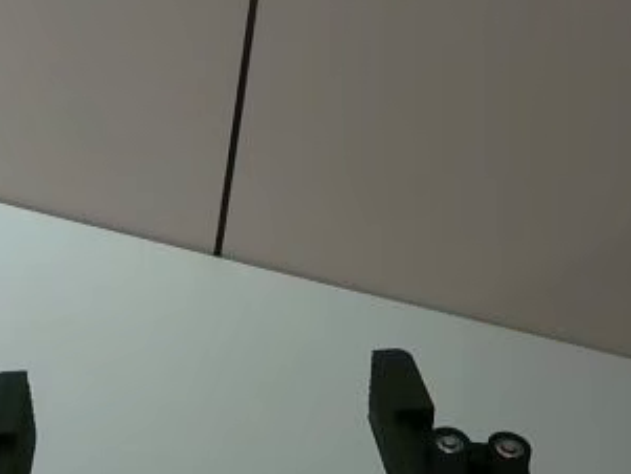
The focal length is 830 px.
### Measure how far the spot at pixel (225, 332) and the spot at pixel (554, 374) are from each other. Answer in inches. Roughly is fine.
~7 in

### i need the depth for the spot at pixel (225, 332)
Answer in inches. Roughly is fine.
~18 in

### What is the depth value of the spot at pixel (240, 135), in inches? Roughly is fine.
~18 in

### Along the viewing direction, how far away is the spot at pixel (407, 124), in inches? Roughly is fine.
~17 in

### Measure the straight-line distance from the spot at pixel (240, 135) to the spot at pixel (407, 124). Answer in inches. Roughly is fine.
~4 in

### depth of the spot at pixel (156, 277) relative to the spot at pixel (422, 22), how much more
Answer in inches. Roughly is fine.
~3 in

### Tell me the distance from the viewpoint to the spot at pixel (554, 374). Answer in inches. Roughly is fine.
~19 in

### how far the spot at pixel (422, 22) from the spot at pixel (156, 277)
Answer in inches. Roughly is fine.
~8 in

